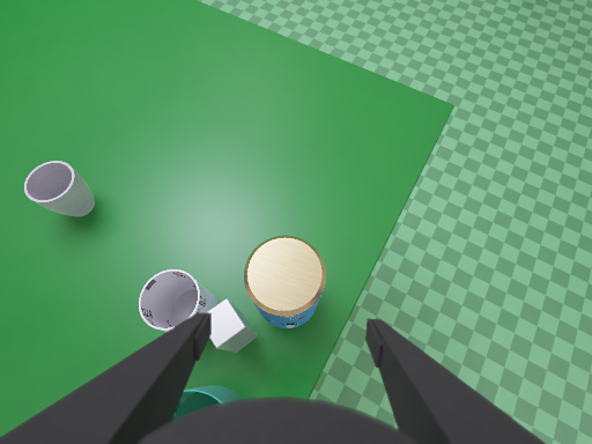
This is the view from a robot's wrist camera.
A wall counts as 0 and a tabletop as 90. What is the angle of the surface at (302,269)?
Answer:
90°.
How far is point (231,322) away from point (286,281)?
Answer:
57 mm.
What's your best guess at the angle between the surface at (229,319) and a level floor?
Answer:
0°.
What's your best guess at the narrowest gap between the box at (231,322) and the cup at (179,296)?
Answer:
10 mm.
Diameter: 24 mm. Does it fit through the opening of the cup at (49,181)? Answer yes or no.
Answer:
Yes.
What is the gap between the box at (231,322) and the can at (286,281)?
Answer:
16 mm.
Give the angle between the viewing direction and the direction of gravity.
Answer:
24°.
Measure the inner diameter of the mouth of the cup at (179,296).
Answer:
52 mm.
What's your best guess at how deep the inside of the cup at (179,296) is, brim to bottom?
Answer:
81 mm.
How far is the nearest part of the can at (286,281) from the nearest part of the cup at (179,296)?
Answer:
44 mm.
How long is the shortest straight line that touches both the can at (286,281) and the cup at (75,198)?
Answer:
237 mm.
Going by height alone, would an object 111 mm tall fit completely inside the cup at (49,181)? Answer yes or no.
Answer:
No.
